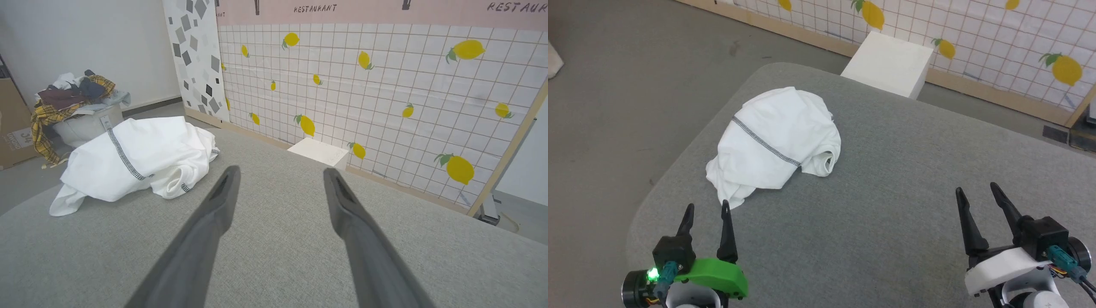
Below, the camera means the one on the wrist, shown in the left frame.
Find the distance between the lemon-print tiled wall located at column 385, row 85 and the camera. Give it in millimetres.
729 mm.
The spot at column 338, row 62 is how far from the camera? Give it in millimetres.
800 mm.
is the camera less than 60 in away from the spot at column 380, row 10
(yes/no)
Yes.
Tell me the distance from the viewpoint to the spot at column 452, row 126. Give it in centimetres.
64.9 cm.
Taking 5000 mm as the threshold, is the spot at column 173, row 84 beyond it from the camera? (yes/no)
No.
